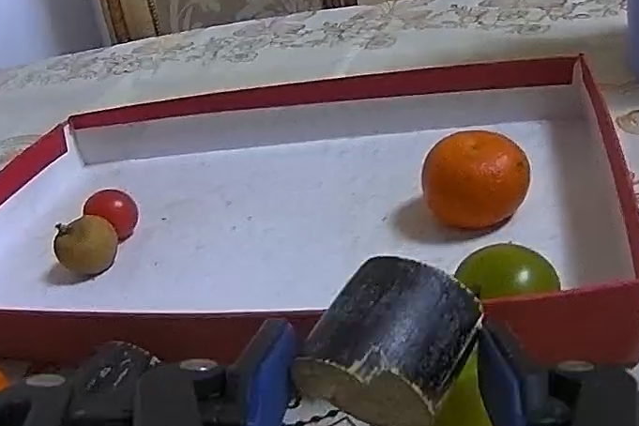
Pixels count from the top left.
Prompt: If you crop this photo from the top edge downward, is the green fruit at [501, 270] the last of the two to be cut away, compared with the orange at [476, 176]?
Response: yes

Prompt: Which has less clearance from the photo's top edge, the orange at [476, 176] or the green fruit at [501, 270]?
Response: the orange

